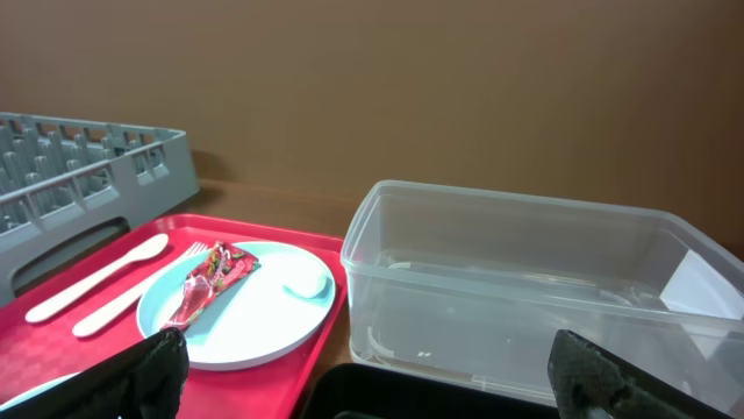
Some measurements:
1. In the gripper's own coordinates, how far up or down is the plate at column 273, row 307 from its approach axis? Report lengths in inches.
6.9 down
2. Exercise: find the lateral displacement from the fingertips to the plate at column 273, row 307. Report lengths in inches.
3.8 to the left
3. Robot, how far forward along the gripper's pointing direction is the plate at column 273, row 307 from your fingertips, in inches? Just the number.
9.0
